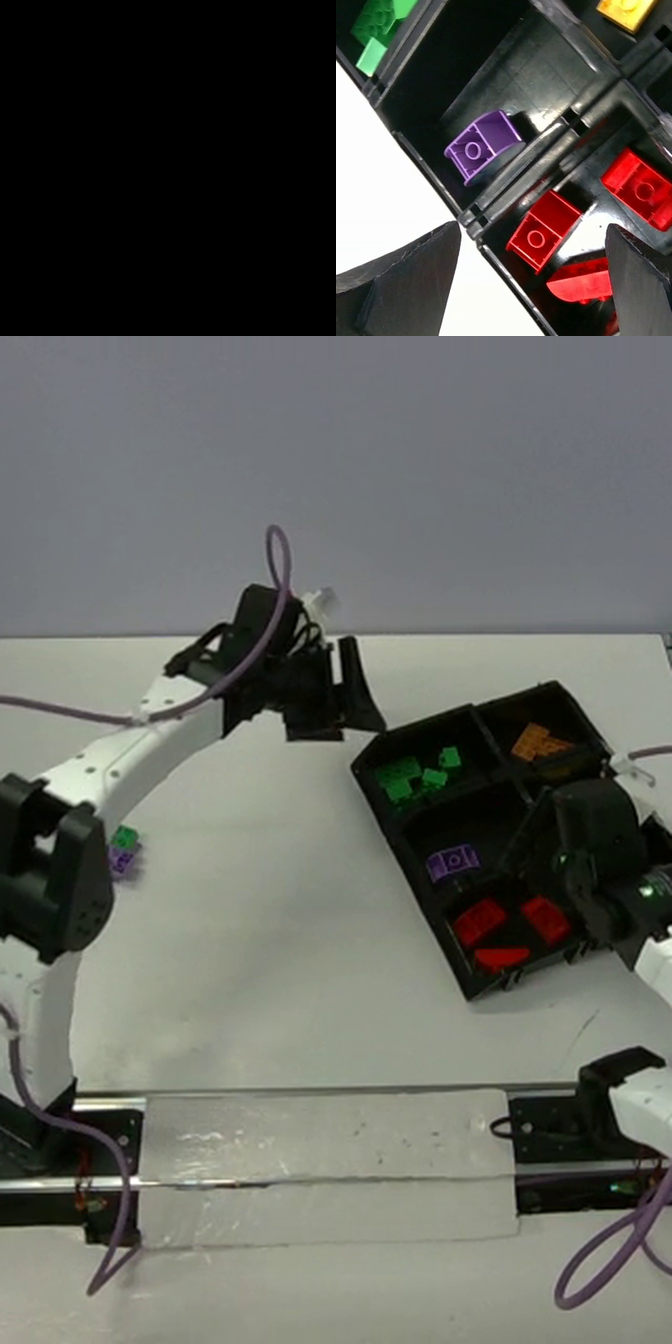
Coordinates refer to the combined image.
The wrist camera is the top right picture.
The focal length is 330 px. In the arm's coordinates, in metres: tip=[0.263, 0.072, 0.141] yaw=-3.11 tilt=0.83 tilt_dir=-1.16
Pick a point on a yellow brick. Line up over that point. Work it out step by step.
Yellow brick: pixel (629, 7)
Going straight down, the gripper lands at: (597, 194)
Gap right in the image ≈ 0.024 m
Gap up in the image ≈ 0.138 m
Image right, in the arm's axes = (cos(yaw), sin(yaw)) = (cos(-3.11), sin(-3.11)) = (-1.000, -0.032)
Image up, in the arm's axes = (-sin(yaw), cos(yaw)) = (0.032, -1.000)
Move = gap right × image right + gap up × image up = 0.024 × (-1.000, -0.032) + 0.138 × (0.032, -1.000) = (-0.020, -0.139) m
Goal = tip + move = (0.263, 0.072) + (-0.020, -0.139) = (0.243, -0.067) m
Length of the move = √((-0.020)² + (-0.139)²) = 0.140 m
Lined up before the move (within 0.02 m)? 0.140 ≥ 0.02, so no
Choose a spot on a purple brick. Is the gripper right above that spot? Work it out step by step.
Purple brick: pixel (482, 145)
Going straight down, the gripper lands at: (597, 194)
Gap right in the image ≈ -0.081 m
Gap up in the image ≈ 0.041 m
Image right, in the arm's axes = (cos(yaw), sin(yaw)) = (cos(-3.11), sin(-3.11)) = (-1.000, -0.032)
Image up, in the arm's axes = (-sin(yaw), cos(yaw)) = (0.032, -1.000)
Move = gap right × image right + gap up × image up = -0.081 × (-1.000, -0.032) + 0.041 × (0.032, -1.000) = (0.082, -0.038) m
Goal = tip + move = (0.263, 0.072) + (0.082, -0.038) = (0.345, 0.034) m
Length of the move = √(0.082² + (-0.038)²) = 0.090 m
Lined up (within 0.02 m)? 0.090 ≥ 0.02, so no
